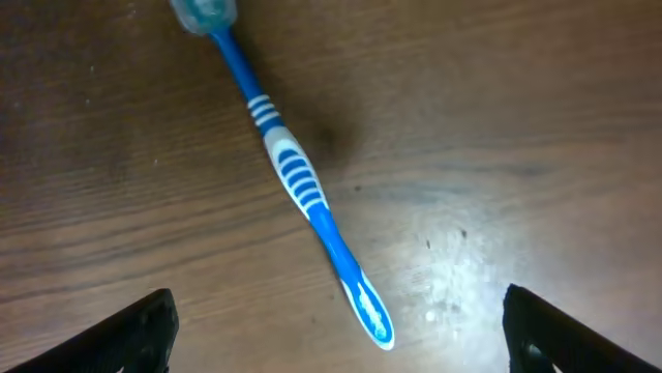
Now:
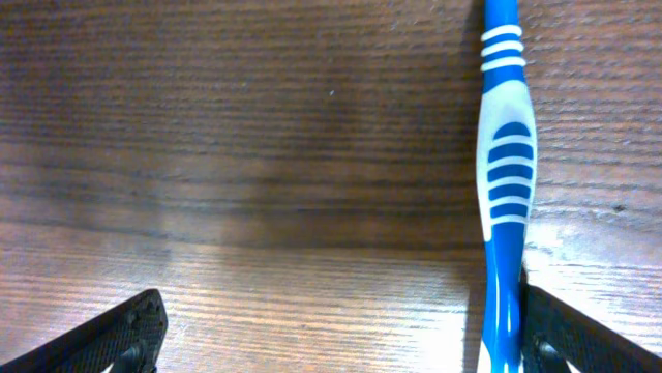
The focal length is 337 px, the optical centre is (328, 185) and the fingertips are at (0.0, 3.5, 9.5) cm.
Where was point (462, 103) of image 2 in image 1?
[244, 148]
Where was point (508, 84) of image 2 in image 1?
[274, 128]
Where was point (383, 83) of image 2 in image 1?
[188, 147]
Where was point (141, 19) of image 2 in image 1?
out of view
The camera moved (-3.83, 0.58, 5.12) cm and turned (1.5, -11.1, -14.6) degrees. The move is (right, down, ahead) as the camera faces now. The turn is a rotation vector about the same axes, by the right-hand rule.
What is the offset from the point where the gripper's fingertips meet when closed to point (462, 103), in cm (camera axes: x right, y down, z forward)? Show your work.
In image 1: (244, 148)
Lens distortion: small
Corrected for the turn = (244, 148) rotated by (-1.5, 11.1, 14.6) degrees = (321, 146)
Disparity in x = 321 - 462 = -141 px
Pixels from centre = 321 - 328 = -7 px
Depth = (focal length * move right - pixels from centre * move ahead) / disparity = (337 * (-3.83) - (-7) * 5.12) / (-141) = (-1290.71 - (-35.84)) / (-141) = -1254.87 / (-141) = 8.9 cm
Right of the camera = (x - centre x) * depth / focal length = (462 - 328) * 8.9 / 337 = 3.5 cm
Down from the camera = (y - centre y) * depth / focal length = (103 - 185) * 8.9 / 337 = -2.2 cm
From the fingertips = (right, down, depth) - fingertips = (3.5, -2.2, 8.9) - (0.0, 3.5, 9.5) = (3.5, -5.7, -0.6) cm
Would the fingertips close on that exact spot? no
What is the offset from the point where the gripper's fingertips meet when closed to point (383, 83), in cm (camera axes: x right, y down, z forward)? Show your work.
In image 1: (188, 147)
Lens distortion: small
Corrected for the turn = (188, 147) rotated by (-1.5, 11.1, 14.6) degrees = (271, 134)
Disparity in x = 271 - 383 = -112 px
Pixels from centre = 271 - 328 = -57 px
Depth = (focal length * move right - pixels from centre * move ahead) / disparity = (337 * (-3.83) - (-57) * 5.12) / (-112) = (-1290.71 - (-291.84)) / (-112) = -998.87 / (-112) = 8.9 cm
Right of the camera = (x - centre x) * depth / focal length = (383 - 328) * 8.9 / 337 = 1.5 cm
Down from the camera = (y - centre y) * depth / focal length = (83 - 185) * 8.9 / 337 = -2.7 cm
From the fingertips = (right, down, depth) - fingertips = (1.5, -2.7, 8.9) - (0.0, 3.5, 9.5) = (1.5, -6.2, -0.6) cm
Would the fingertips close on that exact spot? no
